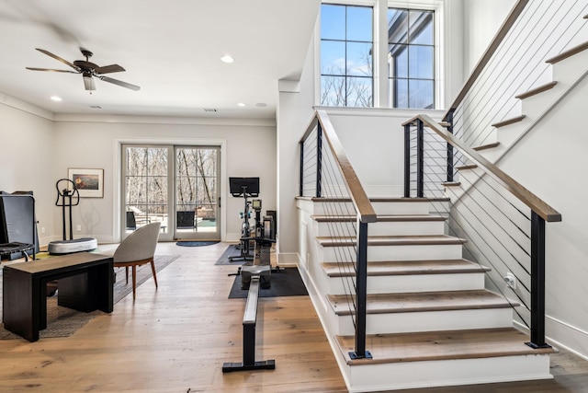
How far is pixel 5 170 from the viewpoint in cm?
489

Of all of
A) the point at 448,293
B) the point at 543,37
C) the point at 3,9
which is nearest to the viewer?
the point at 448,293

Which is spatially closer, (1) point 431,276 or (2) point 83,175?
(1) point 431,276

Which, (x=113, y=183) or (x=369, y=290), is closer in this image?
(x=369, y=290)

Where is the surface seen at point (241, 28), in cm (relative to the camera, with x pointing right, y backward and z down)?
(-56, -292, -179)

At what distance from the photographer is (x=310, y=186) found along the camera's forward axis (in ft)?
14.3

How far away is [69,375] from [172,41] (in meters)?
3.24

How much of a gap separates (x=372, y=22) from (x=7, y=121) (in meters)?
6.62

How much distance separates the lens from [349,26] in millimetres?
4520

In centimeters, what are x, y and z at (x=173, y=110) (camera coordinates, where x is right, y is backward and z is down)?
(-254, -578, -180)

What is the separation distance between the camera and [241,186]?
4.67m

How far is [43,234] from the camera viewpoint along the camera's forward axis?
5754 mm

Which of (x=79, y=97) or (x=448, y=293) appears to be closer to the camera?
(x=448, y=293)

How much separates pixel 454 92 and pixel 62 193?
7669mm

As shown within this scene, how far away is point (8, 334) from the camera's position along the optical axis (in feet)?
6.92

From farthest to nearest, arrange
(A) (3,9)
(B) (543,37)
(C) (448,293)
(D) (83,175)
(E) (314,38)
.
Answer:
(D) (83,175), (E) (314,38), (B) (543,37), (A) (3,9), (C) (448,293)

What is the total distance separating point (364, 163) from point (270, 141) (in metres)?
2.88

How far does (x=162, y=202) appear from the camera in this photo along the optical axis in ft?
20.9

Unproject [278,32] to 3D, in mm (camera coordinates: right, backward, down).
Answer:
(-166, -3000, -1787)

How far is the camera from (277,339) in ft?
6.76

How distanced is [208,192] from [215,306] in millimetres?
4153

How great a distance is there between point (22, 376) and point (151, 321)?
0.83 metres

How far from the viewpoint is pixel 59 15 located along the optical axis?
2.68 metres
